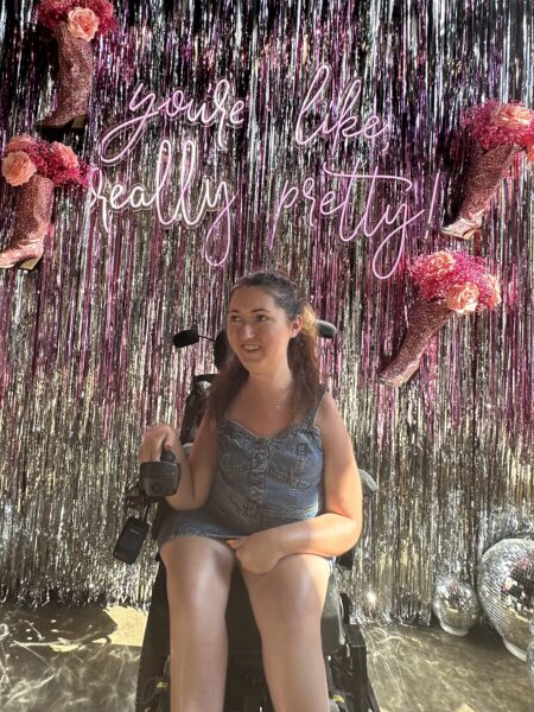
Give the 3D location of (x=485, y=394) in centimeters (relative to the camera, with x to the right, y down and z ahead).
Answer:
(96, 15, 267)

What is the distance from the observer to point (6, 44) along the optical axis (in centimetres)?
234

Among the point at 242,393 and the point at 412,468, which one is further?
the point at 412,468

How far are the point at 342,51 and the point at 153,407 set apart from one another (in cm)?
181

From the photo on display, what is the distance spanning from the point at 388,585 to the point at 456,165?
6.15ft

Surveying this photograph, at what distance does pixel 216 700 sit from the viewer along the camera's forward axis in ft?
5.08

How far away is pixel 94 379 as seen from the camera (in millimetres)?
2540

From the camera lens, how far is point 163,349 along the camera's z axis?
2.53 metres

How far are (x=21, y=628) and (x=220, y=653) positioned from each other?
133cm

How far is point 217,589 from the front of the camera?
162cm

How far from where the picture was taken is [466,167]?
250 cm

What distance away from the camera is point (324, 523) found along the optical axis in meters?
1.77

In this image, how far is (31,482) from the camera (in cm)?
258

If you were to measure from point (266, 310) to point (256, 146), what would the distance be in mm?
1017

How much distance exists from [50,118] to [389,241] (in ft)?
5.28

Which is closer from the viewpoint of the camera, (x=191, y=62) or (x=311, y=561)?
(x=311, y=561)

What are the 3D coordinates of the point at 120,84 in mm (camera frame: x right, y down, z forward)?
(-662, -1223, 2360)

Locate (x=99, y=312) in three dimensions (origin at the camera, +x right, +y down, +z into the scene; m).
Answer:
(-0.75, -0.20, 2.51)

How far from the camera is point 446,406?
2.66 metres

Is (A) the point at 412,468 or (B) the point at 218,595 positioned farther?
(A) the point at 412,468

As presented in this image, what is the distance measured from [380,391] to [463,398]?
0.37 m
